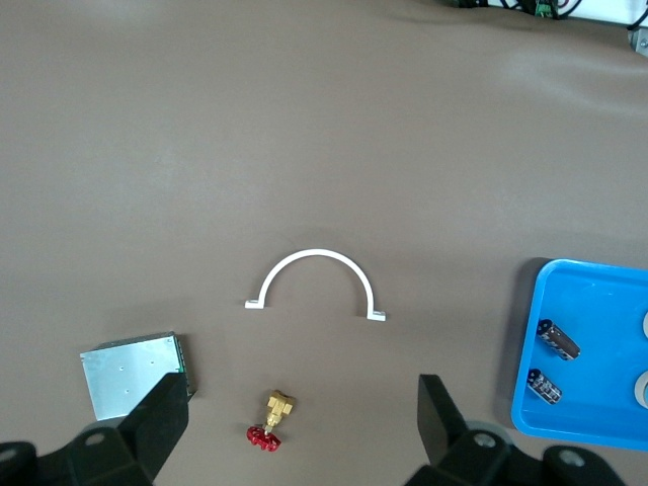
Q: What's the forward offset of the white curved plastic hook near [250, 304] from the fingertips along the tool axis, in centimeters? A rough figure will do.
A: 38 centimeters
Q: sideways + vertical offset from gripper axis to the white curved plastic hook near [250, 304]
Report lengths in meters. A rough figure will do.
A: 0.10 meters left, 0.05 meters down
